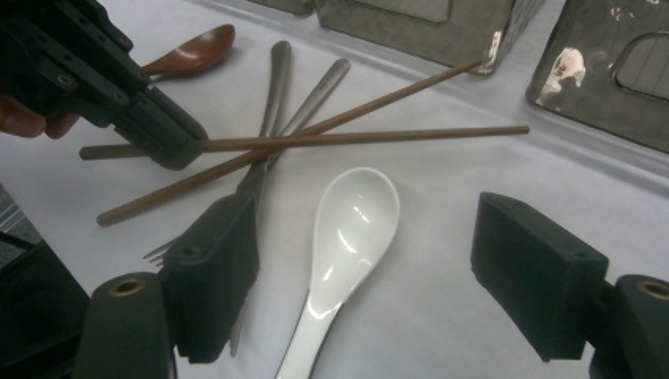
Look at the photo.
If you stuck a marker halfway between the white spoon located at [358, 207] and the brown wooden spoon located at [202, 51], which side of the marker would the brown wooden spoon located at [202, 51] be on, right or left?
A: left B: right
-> A
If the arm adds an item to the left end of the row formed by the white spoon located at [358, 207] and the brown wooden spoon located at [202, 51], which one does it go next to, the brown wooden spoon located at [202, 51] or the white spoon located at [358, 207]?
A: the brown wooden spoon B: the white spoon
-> A
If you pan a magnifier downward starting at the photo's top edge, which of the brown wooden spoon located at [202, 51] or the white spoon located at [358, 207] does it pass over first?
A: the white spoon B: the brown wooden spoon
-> B
